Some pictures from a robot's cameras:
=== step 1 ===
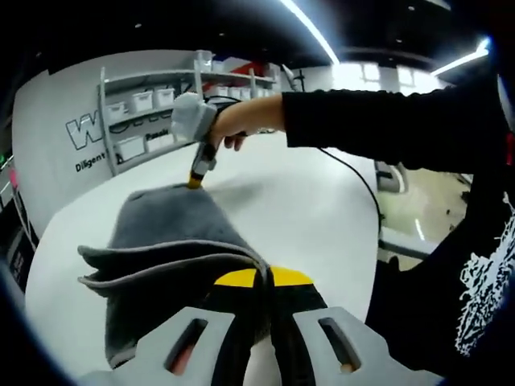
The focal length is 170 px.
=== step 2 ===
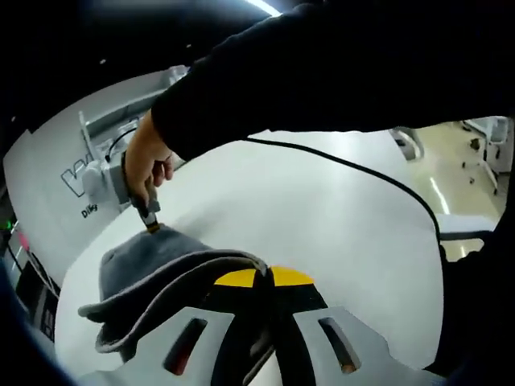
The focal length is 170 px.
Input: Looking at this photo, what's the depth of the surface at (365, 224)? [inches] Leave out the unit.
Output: 6.0
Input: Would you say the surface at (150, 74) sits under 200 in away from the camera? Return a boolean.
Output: true
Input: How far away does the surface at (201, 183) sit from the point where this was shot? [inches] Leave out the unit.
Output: 20.2
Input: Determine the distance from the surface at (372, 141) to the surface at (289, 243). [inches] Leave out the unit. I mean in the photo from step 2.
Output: 12.3
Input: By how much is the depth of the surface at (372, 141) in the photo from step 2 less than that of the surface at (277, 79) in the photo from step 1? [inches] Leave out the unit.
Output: 157.7
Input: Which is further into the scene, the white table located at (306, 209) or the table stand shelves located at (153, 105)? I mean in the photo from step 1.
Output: table stand shelves
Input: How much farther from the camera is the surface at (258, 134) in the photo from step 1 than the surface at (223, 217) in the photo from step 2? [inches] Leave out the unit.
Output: 33.8
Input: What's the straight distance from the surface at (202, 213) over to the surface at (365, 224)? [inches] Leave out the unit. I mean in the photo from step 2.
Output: 11.2
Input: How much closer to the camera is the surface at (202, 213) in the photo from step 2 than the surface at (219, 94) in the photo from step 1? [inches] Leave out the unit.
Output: 90.9
